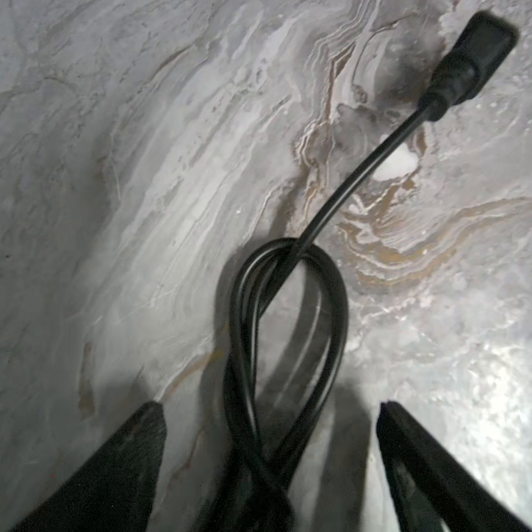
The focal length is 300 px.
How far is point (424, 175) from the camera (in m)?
0.124
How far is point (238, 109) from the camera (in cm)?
13.3
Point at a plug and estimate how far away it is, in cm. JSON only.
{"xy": [486, 43], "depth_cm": 10.9}
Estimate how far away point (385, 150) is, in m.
0.108
